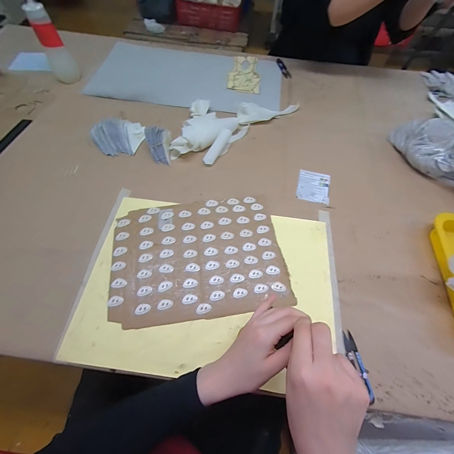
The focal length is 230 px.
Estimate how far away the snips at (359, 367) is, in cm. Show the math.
Edges: (342, 331), (373, 402)
Actual size parallel to the image plane: about 12.6 cm
Apparent size = sqrt((373 - 342)^2 + (402 - 331)^2) = 77 px
Distance = focal length * actual size / apparent size = 230 * 12.6 / 77 = 37.6 cm
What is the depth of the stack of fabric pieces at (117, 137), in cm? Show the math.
Edges: (91, 137), (145, 137)
Actual size parallel to the image plane: about 13.3 cm
Apparent size = 145 - 91 = 54 px
Distance = focal length * actual size / apparent size = 230 * 13.3 / 54 = 56.6 cm
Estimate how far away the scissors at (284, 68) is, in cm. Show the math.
Edges: (277, 58), (289, 78)
Actual size parallel to the image plane: about 7.7 cm
Apparent size = sqrt((289 - 277)^2 + (78 - 58)^2) = 23 px
Distance = focal length * actual size / apparent size = 230 * 7.7 / 23 = 77.0 cm
